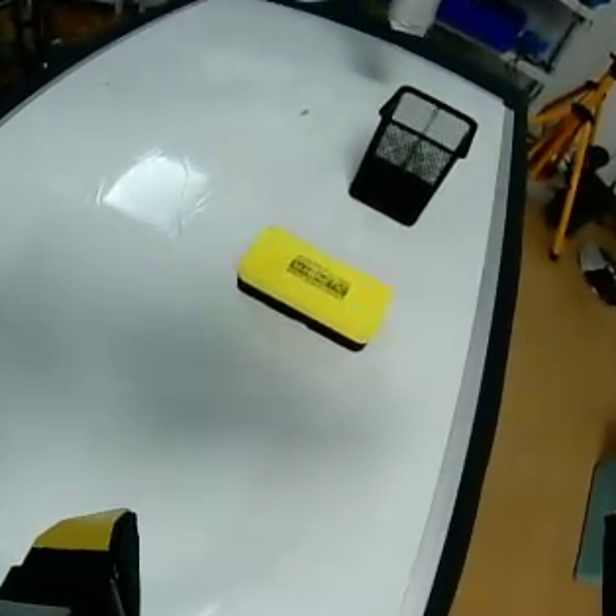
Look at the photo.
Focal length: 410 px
Query: Would shoving the basket at (420,140) leftward bring it closer to the middle of the picture?
A. no B. yes
Result: B
Query: If one sentence says the basket at (420,140) is not left of centre and another says the basket at (420,140) is not right of centre, which sentence is correct, the second or the first?
A. the first B. the second
Result: A
